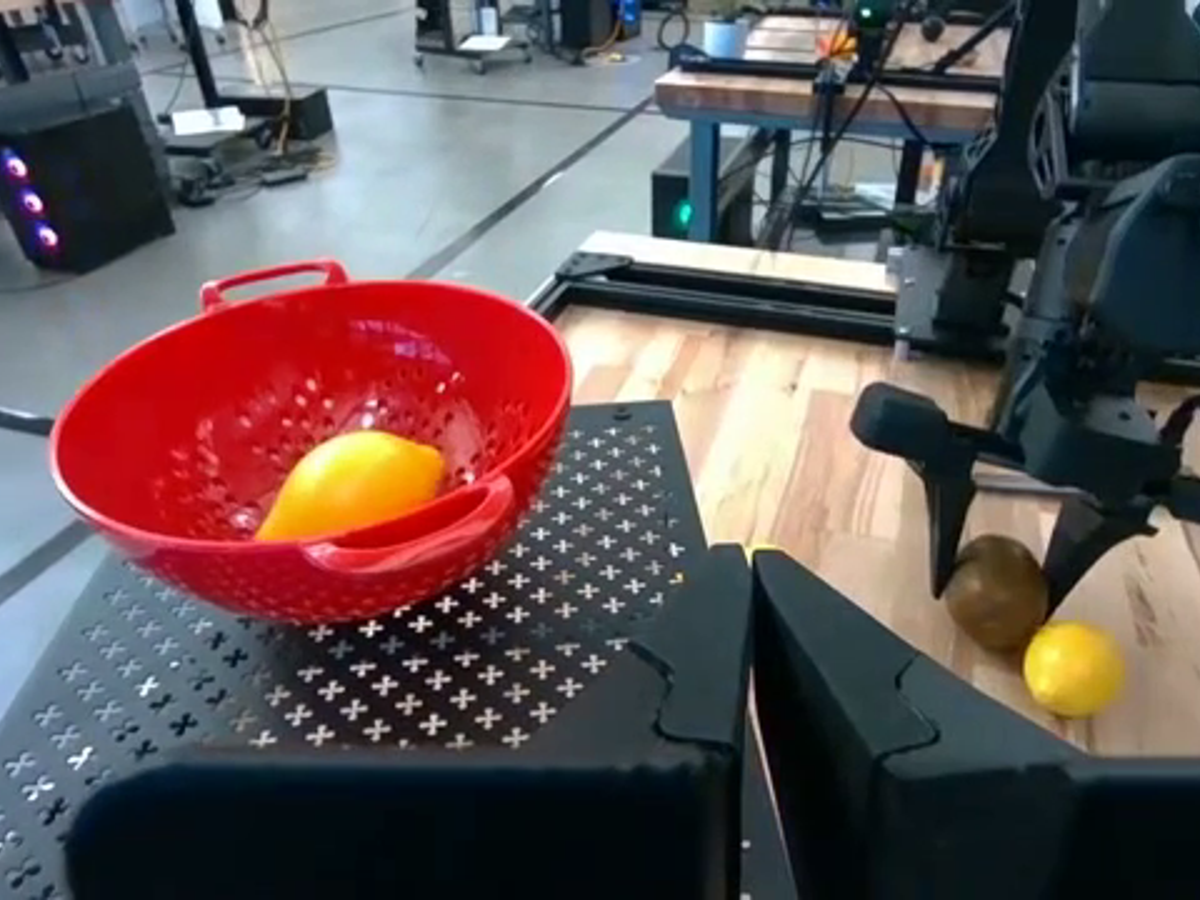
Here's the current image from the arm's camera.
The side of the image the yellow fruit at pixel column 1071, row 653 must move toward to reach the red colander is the left.
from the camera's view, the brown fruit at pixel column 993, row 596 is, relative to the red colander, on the right.
